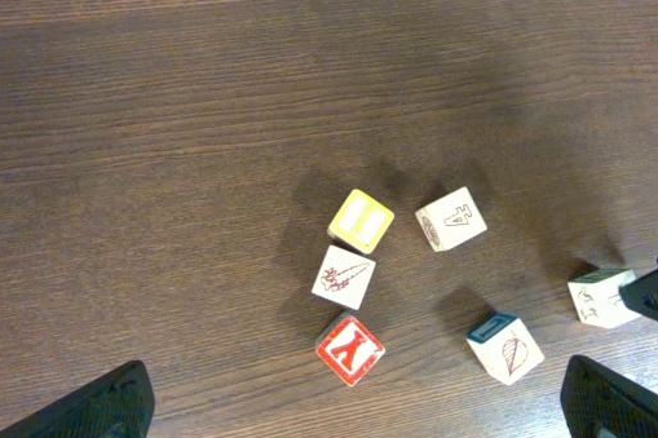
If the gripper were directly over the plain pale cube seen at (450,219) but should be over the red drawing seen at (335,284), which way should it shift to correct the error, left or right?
Left
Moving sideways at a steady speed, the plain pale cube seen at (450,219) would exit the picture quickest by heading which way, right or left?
Right
